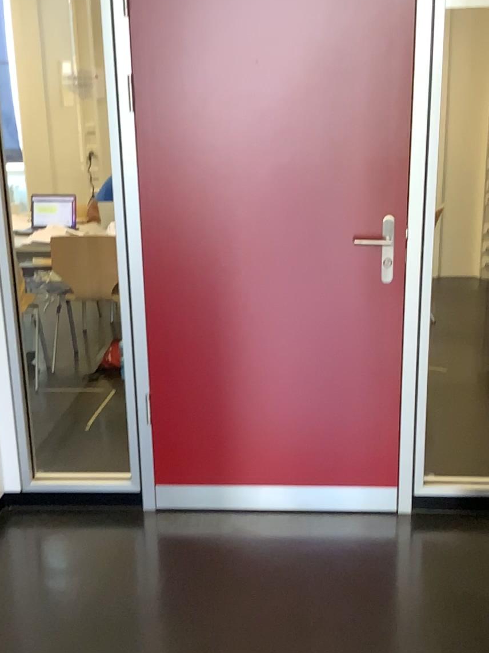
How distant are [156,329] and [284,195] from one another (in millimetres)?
668

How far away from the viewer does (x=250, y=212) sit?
320 cm

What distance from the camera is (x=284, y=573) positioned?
3.05 m

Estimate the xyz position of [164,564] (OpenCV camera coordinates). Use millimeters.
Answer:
(-276, 823, 3119)

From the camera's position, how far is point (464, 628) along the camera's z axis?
2.69m

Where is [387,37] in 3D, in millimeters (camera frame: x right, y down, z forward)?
(465, -940, 3015)

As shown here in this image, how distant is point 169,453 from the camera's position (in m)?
3.45

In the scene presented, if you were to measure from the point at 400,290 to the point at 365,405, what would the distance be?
0.45m

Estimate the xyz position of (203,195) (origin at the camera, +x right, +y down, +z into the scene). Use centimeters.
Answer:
(-14, -45, 320)

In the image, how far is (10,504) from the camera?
11.7ft

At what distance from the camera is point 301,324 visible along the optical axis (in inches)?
129

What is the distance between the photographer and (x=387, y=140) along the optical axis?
3.10 metres

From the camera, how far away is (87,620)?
2.78m

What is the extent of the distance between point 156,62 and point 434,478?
6.34 feet

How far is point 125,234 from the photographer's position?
3261mm
